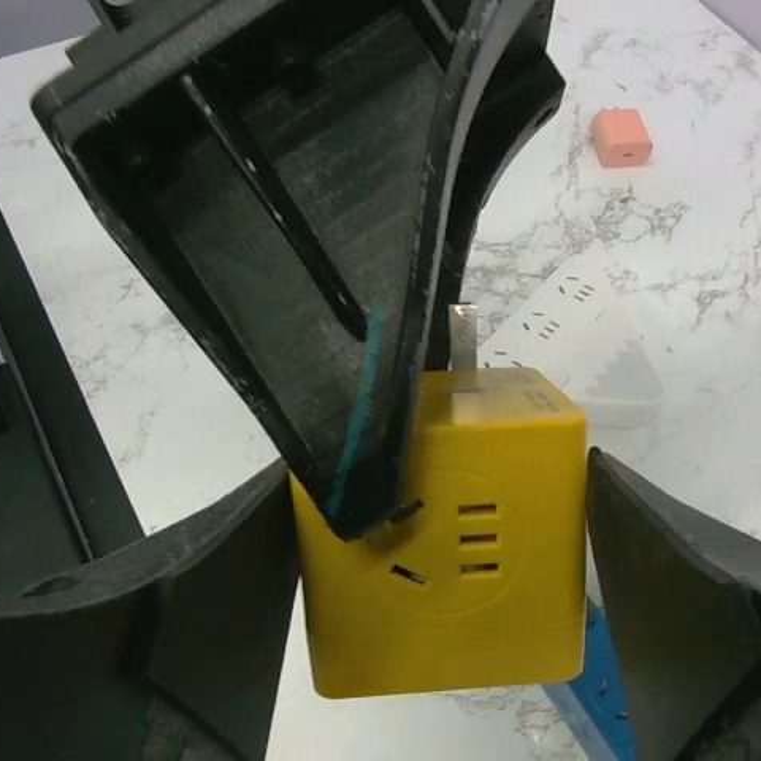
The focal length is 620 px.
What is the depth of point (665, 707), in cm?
9.7
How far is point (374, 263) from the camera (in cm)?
10.9
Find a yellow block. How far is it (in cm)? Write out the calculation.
Pixel: (463, 595)
Endpoints: (433, 373), (458, 689)
Span in the image = √((458 - 433)² + (689 - 373)²) = 317 px
Physical span ≈ 6.8 cm
Depth = focal length · physical span / span in the image = 620 · 6.8 / 317 = 13.3 cm
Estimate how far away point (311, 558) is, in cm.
12.2
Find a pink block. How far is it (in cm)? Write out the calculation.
Pixel: (622, 141)
Endpoints: (593, 138), (650, 138)
Span in the image = 650 - 593 = 57 px
Physical span ≈ 4.8 cm
Depth = focal length · physical span / span in the image = 620 · 4.8 / 57 = 52.2 cm
